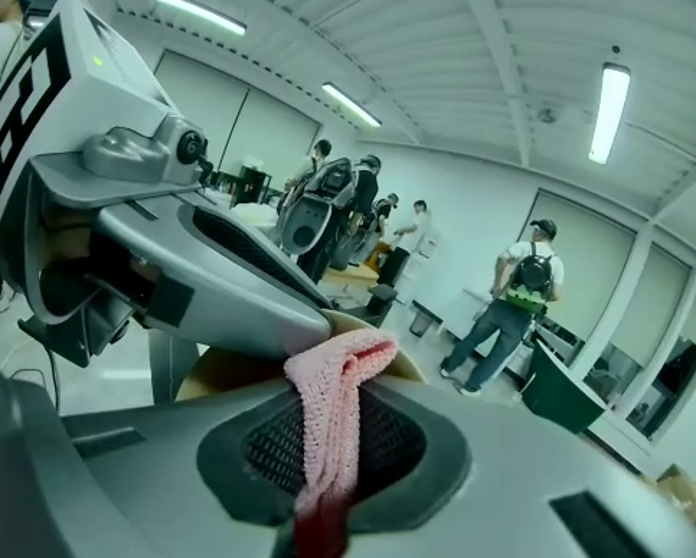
> Please identify which of pixel 479,270 and pixel 396,159 is nearest the camera. Reply in plain English.
That's pixel 479,270.
> Along the viewing direction, how far away is pixel 435,201? Reply in plain English.
The camera is 11.4 feet from pixel 435,201.
> I'd like the distance from the camera to pixel 418,81. Reply in plain English.
Maybe 6.7 feet.
